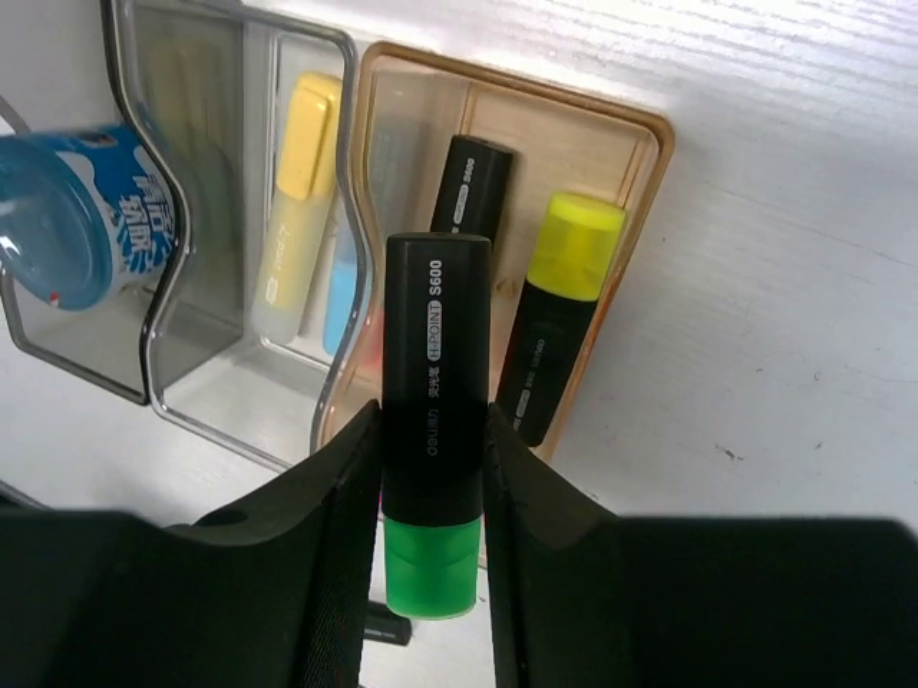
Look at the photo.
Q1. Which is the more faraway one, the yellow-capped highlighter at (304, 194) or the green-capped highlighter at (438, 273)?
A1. yellow-capped highlighter

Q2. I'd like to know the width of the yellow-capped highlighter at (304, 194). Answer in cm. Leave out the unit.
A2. 2.2

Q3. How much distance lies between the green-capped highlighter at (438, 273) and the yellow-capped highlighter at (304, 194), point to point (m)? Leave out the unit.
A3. 0.111

